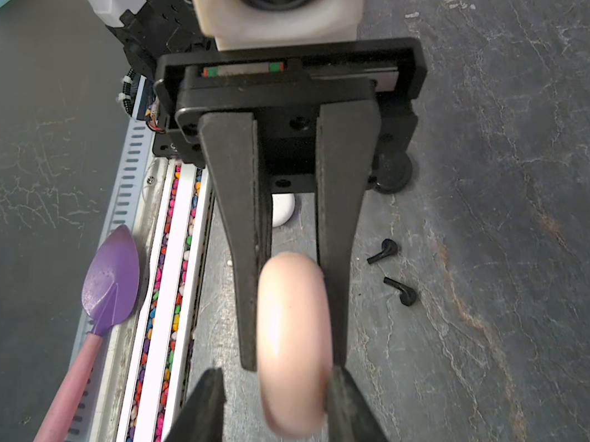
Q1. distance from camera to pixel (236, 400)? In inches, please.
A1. 14.8 in

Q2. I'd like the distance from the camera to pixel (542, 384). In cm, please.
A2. 34.0 cm

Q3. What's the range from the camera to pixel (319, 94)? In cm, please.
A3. 12.5 cm

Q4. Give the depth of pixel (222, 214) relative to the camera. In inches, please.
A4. 4.9 in

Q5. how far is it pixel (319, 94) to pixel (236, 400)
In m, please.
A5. 0.327 m

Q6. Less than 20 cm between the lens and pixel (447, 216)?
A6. nope

